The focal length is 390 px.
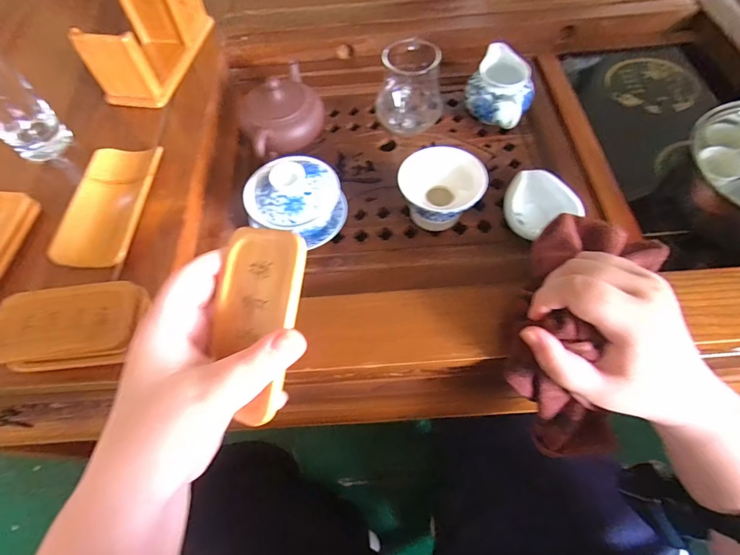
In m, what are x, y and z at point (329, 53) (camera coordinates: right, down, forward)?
(-0.058, -0.326, 0.563)

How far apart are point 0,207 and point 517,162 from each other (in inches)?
21.90

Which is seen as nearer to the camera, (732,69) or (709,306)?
(709,306)

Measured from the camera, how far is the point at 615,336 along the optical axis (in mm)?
249

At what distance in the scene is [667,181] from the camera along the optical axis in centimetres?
40.9

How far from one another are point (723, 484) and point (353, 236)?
360mm

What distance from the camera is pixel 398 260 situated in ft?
1.365

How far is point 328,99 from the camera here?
0.528 metres

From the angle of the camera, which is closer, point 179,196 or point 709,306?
point 709,306

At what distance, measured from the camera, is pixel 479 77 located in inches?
18.53

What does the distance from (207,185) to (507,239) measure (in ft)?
1.154

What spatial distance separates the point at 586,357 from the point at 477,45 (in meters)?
0.473

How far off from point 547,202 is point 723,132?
17.8 cm

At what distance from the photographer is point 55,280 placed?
37.8cm

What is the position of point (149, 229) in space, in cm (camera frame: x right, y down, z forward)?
(-22.5, -4.9, 39.5)

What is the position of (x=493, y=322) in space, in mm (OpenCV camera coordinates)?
(105, 38, 328)

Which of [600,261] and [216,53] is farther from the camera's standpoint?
[216,53]

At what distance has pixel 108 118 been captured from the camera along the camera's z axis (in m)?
0.482

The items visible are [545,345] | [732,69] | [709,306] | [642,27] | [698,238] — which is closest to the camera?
[545,345]

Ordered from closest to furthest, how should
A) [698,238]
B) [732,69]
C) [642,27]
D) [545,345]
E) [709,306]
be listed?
[545,345] → [709,306] → [698,238] → [732,69] → [642,27]

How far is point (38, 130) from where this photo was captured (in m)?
0.447

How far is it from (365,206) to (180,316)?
0.271m

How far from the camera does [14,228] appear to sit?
0.383 m
